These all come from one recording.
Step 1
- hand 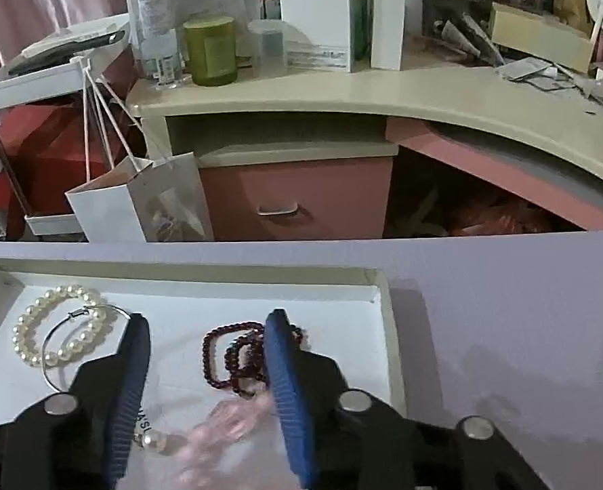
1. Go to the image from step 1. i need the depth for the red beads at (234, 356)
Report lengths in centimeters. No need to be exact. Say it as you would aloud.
Twenty-four centimetres
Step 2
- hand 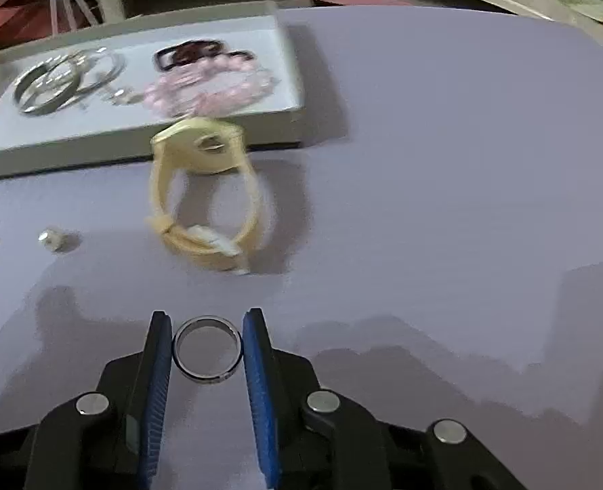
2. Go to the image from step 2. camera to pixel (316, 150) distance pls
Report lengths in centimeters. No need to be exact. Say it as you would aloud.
Twenty-five centimetres
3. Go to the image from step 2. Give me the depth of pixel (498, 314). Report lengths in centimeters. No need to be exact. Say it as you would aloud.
Eighteen centimetres
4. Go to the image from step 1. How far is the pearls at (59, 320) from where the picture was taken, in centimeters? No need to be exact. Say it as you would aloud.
Twenty-five centimetres
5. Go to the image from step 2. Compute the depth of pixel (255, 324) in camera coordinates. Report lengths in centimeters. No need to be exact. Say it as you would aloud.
Eleven centimetres
